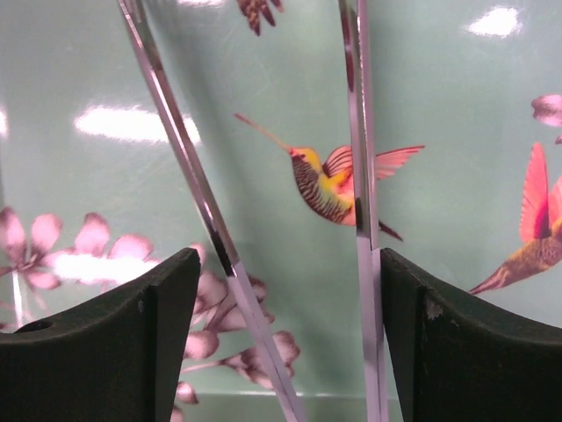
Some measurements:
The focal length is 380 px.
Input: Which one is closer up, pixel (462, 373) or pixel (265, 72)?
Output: Pixel (462, 373).
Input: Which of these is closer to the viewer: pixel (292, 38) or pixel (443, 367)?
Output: Pixel (443, 367).
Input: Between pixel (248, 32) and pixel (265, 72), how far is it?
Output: ~1.6cm.
